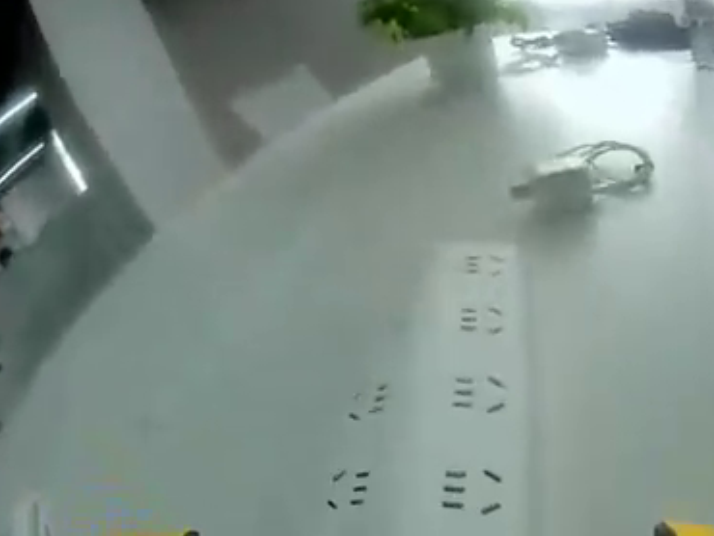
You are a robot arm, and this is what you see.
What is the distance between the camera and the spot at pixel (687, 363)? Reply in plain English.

The camera is separated from the spot at pixel (687, 363) by 15.0 centimeters.

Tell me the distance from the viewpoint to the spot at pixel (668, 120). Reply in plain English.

The spot at pixel (668, 120) appears at a camera distance of 35.3 centimeters.

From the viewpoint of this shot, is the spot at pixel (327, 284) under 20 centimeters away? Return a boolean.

false

